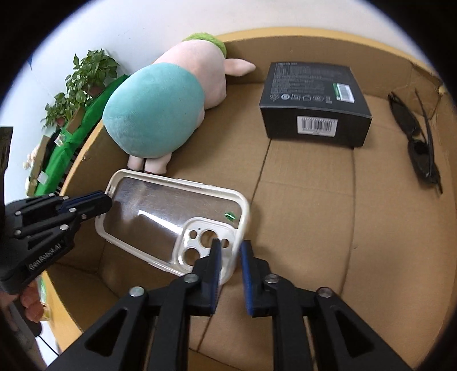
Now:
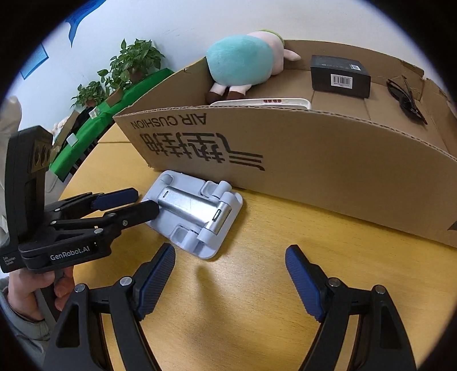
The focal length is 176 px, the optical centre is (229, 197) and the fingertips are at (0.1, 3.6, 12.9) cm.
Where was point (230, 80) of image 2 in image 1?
[140, 155]
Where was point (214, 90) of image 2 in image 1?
[131, 164]
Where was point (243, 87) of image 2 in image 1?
[161, 160]
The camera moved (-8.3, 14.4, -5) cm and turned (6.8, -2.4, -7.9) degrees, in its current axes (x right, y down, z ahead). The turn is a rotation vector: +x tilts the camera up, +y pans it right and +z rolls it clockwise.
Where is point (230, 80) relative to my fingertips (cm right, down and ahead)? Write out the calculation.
Match in image 1: (140, 155)
Lens distortion: too large to triangulate
Depth by eye ≈ 22.7 cm
Right of the camera ≈ 0.1 cm
Down from the camera ≈ -18.0 cm
Offset = (right, down, depth) - fingertips = (0.1, -18.0, 22.7) - (0.1, 3.6, 12.9) = (0.0, -21.6, 9.8) cm
Would the fingertips close on that exact spot? no
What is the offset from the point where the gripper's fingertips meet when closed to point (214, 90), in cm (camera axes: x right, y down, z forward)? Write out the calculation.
Match in image 1: (131, 164)
Lens distortion: too large to triangulate
Depth by eye ≈ 25.1 cm
Right of the camera ≈ -2.4 cm
Down from the camera ≈ -17.7 cm
Offset = (right, down, depth) - fingertips = (-2.4, -17.7, 25.1) - (0.1, 3.6, 12.9) = (-2.5, -21.3, 12.2) cm
Would the fingertips close on that exact spot? no
